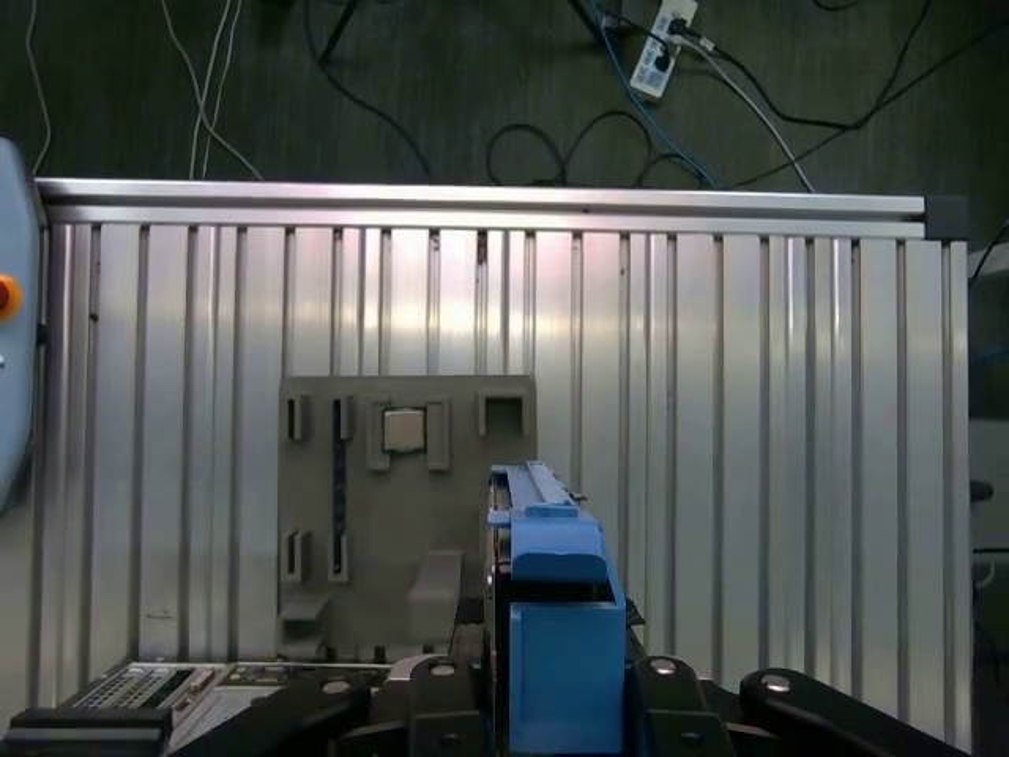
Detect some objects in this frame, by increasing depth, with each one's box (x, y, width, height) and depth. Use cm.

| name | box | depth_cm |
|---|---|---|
| small beige square block | [383, 408, 43, 45] | 49.9 |
| white power strip | [631, 0, 67, 101] | 137.8 |

